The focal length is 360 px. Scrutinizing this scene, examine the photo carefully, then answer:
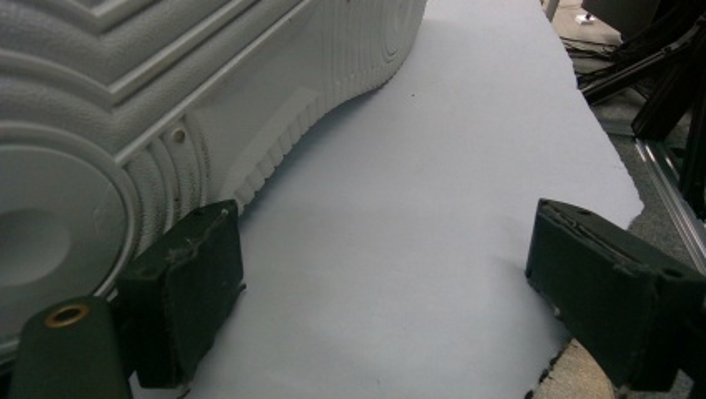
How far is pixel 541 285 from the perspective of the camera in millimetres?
90

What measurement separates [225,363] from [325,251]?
0.129 ft

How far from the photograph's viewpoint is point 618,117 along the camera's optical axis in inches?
48.67

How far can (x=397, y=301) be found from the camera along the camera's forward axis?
0.320 feet

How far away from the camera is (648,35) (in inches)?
49.35

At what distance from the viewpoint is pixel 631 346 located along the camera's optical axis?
6.1 cm

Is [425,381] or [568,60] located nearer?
[425,381]

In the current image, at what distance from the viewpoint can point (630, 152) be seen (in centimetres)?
111.0

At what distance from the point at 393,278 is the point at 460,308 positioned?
0.76 inches

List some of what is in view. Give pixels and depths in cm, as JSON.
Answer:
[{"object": "white mat", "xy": [433, 167], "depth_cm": 13.5}, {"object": "metal rail", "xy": [665, 178], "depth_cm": 102.9}]

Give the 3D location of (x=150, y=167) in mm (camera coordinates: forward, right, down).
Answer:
(72, -41, -6)

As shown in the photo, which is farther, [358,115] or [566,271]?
[358,115]

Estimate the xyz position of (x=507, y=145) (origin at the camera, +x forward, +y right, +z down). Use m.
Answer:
(0.144, 0.062, -0.021)

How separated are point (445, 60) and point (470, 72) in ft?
0.054

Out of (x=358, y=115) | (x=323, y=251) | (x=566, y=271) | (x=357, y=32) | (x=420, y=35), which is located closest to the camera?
(x=566, y=271)

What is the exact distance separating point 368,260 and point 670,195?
1.230m

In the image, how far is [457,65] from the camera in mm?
189

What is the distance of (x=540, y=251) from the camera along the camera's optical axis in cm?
8.5
